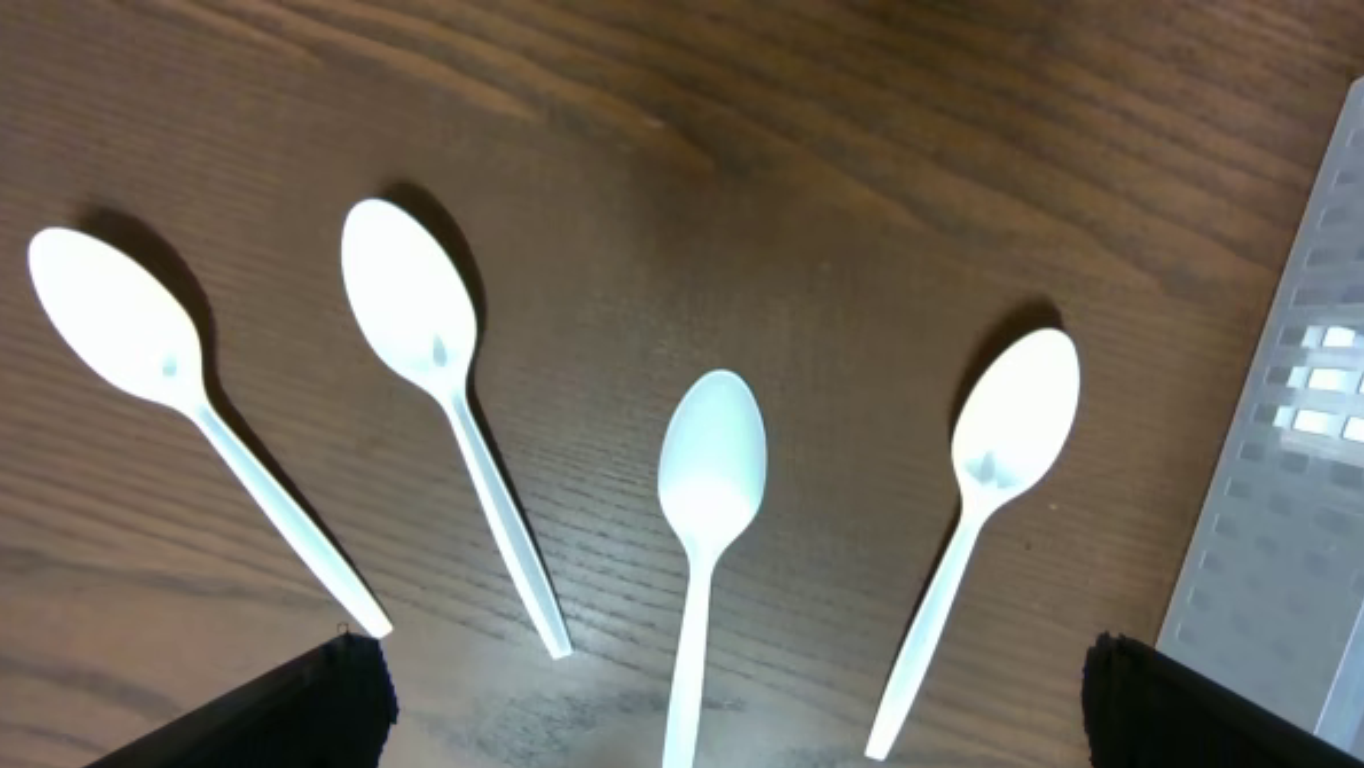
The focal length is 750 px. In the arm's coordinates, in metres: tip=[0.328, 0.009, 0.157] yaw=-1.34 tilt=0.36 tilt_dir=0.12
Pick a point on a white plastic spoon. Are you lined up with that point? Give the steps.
White plastic spoon: at (714, 450)
Where the gripper would land: (705, 464)
Error right in the picture ≈ 0.002 m
Error up in the picture ≈ 0.005 m
Picture right, in the arm's axes = (cos(yaw), sin(yaw)) = (cos(-1.34), sin(-1.34)) = (0.229, -0.973)
Picture up, in the arm's axes = (-sin(yaw), cos(yaw)) = (0.973, 0.229)
Move = error right × picture right + error up × picture up = 0.002 × (0.229, -0.973) + 0.005 × (0.973, 0.229) = (0.005, -0.001) m
Goal = tip + move = (0.328, 0.009) + (0.005, -0.001) = (0.333, 0.008) m
Distance to move = √(0.005² + (-0.001)²) = 0.005 m
Lined up (within 0.02 m)? 0.005 < 0.02, so yes
